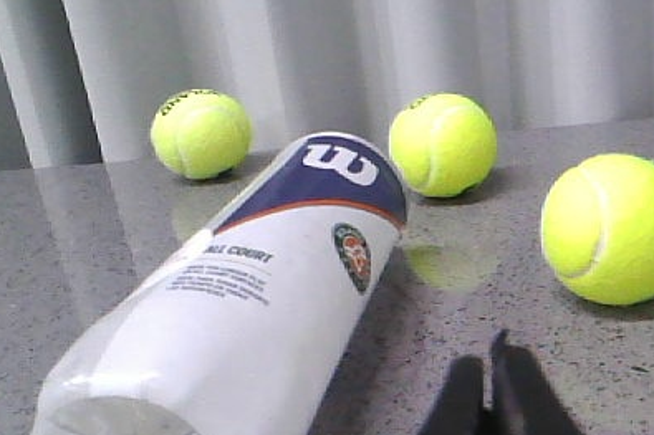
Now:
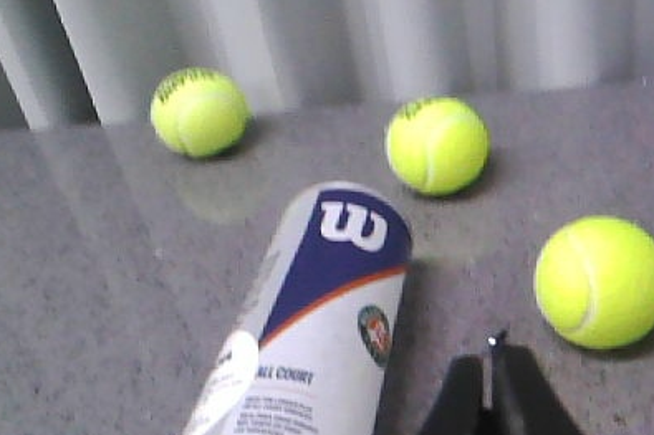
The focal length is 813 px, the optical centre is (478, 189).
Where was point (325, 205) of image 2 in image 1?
[311, 146]
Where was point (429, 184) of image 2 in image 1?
[432, 180]
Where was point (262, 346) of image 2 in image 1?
[217, 233]
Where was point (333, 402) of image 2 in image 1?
[293, 286]
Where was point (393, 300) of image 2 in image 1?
[379, 240]
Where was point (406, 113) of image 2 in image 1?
[410, 106]
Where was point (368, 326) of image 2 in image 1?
[345, 241]
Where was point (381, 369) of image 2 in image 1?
[358, 294]
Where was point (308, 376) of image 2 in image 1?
[266, 256]
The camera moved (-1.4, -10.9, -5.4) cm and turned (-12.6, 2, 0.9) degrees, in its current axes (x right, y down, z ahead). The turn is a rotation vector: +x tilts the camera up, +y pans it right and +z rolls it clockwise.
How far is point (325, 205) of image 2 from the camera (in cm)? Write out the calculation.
In image 1: (311, 146)
Lens distortion: small
With the camera's turn undone = (311, 146) rotated by (12.6, -2, -0.9) degrees = (272, -36)
Shift in y = -36 - 205 = -241 px
Pixels from centre = -36 - 189 = -225 px
Depth = (focal length × move down - pixels from centre × move ahead) / shift = (813 × (-10.9) - (-225) × (-5.4)) / (-241) = (-8861.7 - 1215) / (-241) = -10076.7 / (-241) = 41.8 cm
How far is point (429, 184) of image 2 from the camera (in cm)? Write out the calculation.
In image 1: (432, 180)
Lens distortion: small
With the camera's turn undone = (432, 180) rotated by (12.6, -2, -0.9) degrees = (400, -1)
Shift in y = -1 - 184 = -185 px
Pixels from centre = -1 - 189 = -190 px
Depth = (focal length × move down - pixels from centre × move ahead) / shift = (813 × (-10.9) - (-190) × (-5.4)) / (-185) = (-8861.7 - 1026) / (-185) = -9887.7 / (-185) = 53.4 cm
